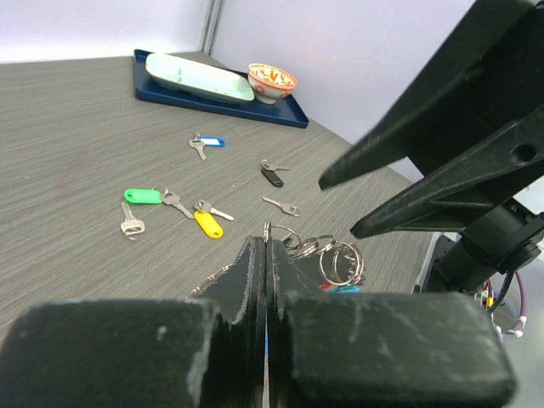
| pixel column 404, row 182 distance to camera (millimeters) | 706 |
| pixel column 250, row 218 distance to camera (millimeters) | 449 |
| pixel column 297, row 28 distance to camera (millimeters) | 760 |
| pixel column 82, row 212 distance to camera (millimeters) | 362 |
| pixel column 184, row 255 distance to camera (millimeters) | 366 |
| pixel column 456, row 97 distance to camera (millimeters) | 172 |
